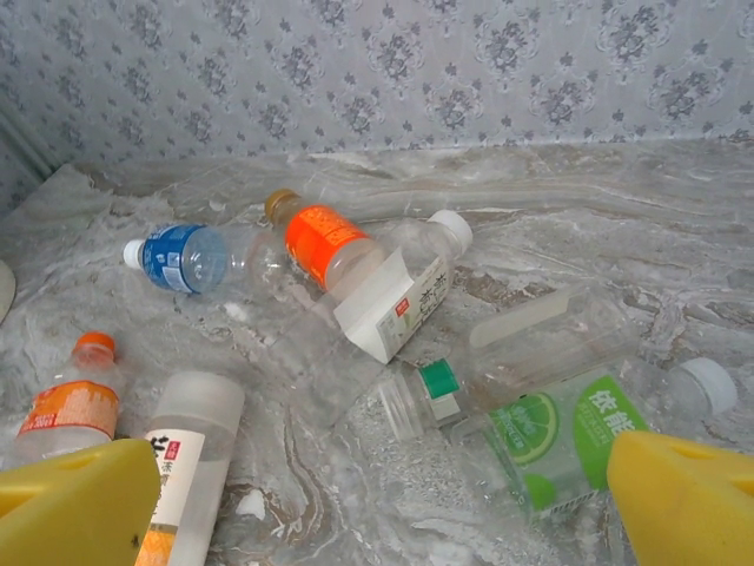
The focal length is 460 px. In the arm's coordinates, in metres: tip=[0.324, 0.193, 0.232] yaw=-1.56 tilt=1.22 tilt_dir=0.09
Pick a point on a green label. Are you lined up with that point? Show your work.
Green label: at (606, 413)
Where the gripper would land if it went straight down: below the picture
Gap right in the picture: about 0.090 m
Gap up in the picture: about 0.080 m
Picture right, in the arm's axes = (cos(yaw), sin(yaw)) = (cos(-1.56), sin(-1.56)) = (0.011, -1.000)
Picture up, in the arm's axes = (-sin(yaw), cos(yaw)) = (1.000, 0.011)
Move = gap right * picture right + gap up * picture up = 0.090 * (0.011, -1.000) + 0.080 * (1.000, 0.011) = (0.081, -0.089) m
Target = tip + move = (0.324, 0.193) + (0.081, -0.089) = (0.405, 0.104) m
Length of the move = sqrt(0.081^2 + (-0.089)^2) = 0.120 m
Lined up (within 0.02 m)? 0.120 >= 0.02, so no
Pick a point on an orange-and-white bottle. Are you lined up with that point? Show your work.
Orange-and-white bottle: at (72, 418)
Where the gripper would land if it went straight down: below the picture
Gap right in the picture: about -0.256 m
Gap up in the picture: about 0.117 m
Picture right, in the arm's axes = (cos(yaw), sin(yaw)) = (cos(-1.56), sin(-1.56)) = (0.011, -1.000)
Picture up, in the arm's axes = (-sin(yaw), cos(yaw)) = (1.000, 0.011)
Move = gap right * picture right + gap up * picture up = -0.256 * (0.011, -1.000) + 0.117 * (1.000, 0.011) = (0.114, 0.257) m
Target = tip + move = (0.324, 0.193) + (0.114, 0.257) = (0.438, 0.450) m
Length of the move = sqrt(0.114^2 + 0.257^2) = 0.281 m
Lined up (within 0.02 m)? 0.281 >= 0.02, so no
